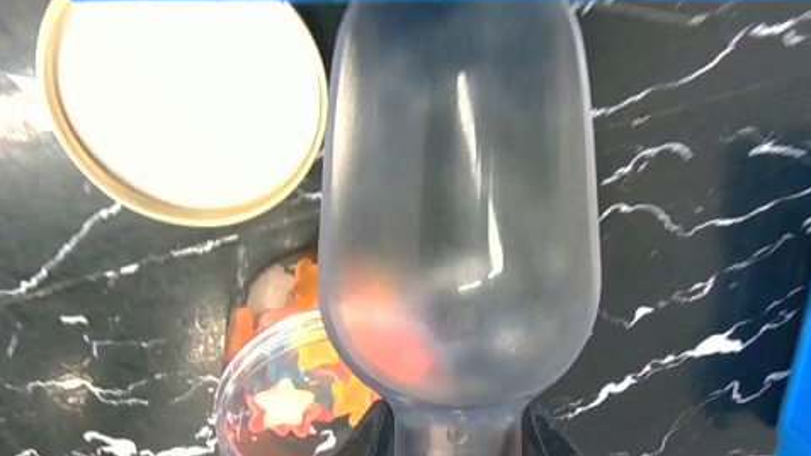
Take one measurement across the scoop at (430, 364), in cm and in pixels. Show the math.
Actual size ≈ 4.4 cm
Endpoints: (347, 364), (572, 364)
Apparent size = 572 - 347 = 225 px
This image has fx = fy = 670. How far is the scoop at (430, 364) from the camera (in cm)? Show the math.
Distance = focal length * actual size / apparent size = 670 * 4.4 / 225 = 13.1 cm
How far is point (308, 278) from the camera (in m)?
0.246
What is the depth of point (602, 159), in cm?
27.3
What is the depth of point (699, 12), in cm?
25.2
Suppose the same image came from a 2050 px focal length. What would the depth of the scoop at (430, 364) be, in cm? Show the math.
Distance = focal length * actual size / apparent size = 2050 * 4.4 / 225 = 40.1 cm
